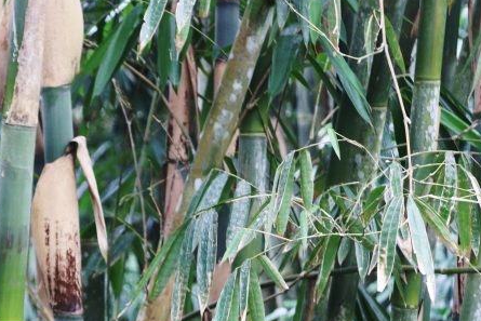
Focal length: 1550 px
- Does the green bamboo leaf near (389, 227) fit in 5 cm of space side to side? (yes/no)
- Yes.
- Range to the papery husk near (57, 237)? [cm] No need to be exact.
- 229 cm.
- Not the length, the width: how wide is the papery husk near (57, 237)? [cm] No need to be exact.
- 7 cm.
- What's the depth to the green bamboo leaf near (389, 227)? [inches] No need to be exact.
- 91 in.
